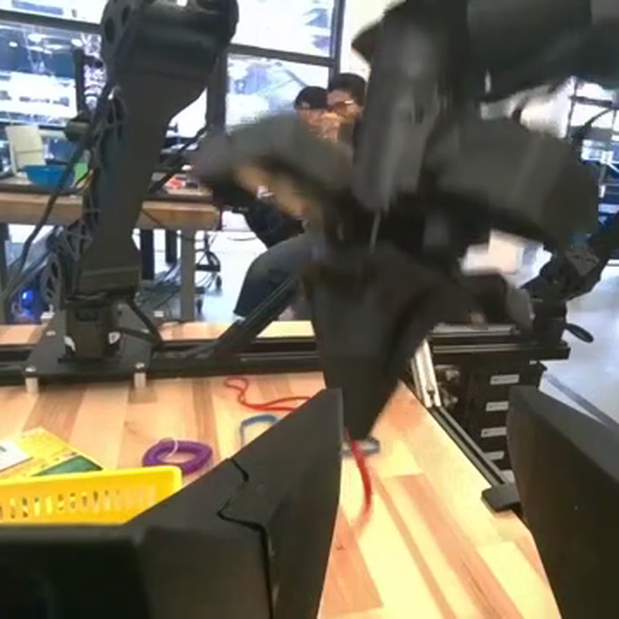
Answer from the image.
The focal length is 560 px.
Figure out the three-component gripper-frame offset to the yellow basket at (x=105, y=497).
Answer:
20.1 centimeters to the left; 19.2 centimeters down; 21.7 centimeters forward
